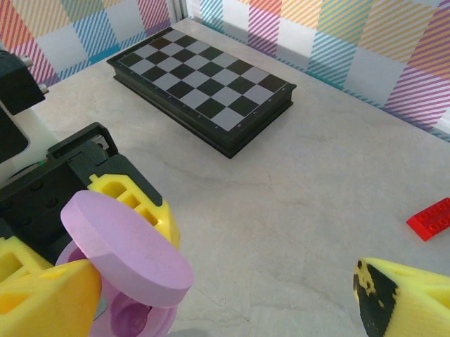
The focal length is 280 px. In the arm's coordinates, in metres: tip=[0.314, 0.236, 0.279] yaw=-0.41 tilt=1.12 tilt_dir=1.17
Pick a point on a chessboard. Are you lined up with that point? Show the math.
Chessboard: at (223, 98)
Going straight down, the gripper lands: below the image
Error right in the image ~ -0.004 m
Error up in the image ~ 0.369 m
Image right, in the arm's axes = (cos(yaw), sin(yaw)) = (cos(-0.41), sin(-0.41)) = (0.917, -0.399)
Image up, in the arm's axes = (-sin(yaw), cos(yaw)) = (0.399, 0.917)
Move = error right * image right + error up * image up = -0.004 * (0.917, -0.399) + 0.369 * (0.399, 0.917) = (0.144, 0.340) m
New position = tip + move = (0.314, 0.236) + (0.144, 0.340) = (0.458, 0.576) m
Distance to move = sqrt(0.144**2 + 0.340**2) = 0.369 m
Lined up (within 0.02 m)? 0.369 >= 0.02, so no
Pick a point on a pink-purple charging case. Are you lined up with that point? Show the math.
Pink-purple charging case: at (148, 277)
Going straight down, the gripper lands: below the image
Error right in the image ~ -0.025 m
Error up in the image ~ -0.003 m
Image right, in the arm's axes = (cos(yaw), sin(yaw)) = (cos(-0.41), sin(-0.41)) = (0.917, -0.399)
Image up, in the arm's axes = (-sin(yaw), cos(yaw)) = (0.399, 0.917)
Move = error right * image right + error up * image up = -0.025 * (0.917, -0.399) + (-0.003) * (0.399, 0.917) = (-0.024, 0.007) m
New position = tip + move = (0.314, 0.236) + (-0.024, 0.007) = (0.290, 0.243) m
Distance to move = sqrt((-0.024)**2 + 0.007**2) = 0.025 m
Lined up (within 0.02 m)? 0.025 >= 0.02, so no
